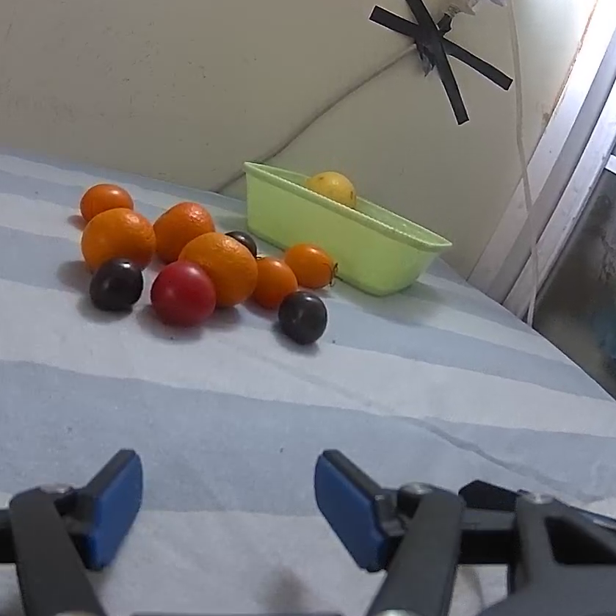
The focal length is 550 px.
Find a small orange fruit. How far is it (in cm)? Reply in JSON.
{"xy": [225, 260], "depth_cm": 27.6}
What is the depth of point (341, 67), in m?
0.535
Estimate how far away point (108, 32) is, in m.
0.452
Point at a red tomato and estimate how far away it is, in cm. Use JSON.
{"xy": [180, 293], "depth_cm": 25.4}
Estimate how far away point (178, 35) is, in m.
0.472
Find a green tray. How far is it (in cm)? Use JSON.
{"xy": [379, 250], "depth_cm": 39.3}
